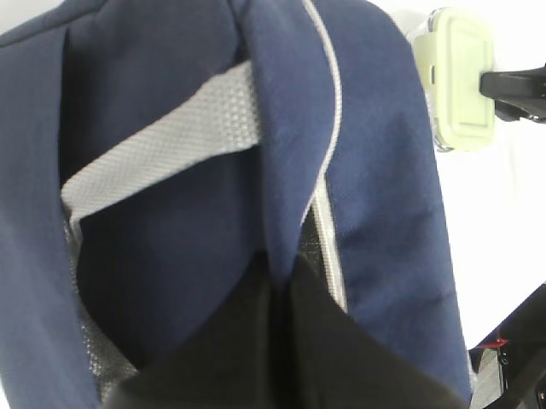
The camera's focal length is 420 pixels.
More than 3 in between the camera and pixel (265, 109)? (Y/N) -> Y
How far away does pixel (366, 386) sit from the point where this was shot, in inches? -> 2.3
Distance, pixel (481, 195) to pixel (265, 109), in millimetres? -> 514
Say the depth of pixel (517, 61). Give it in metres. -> 0.590
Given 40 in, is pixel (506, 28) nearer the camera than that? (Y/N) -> Y
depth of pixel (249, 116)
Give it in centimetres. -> 9.9
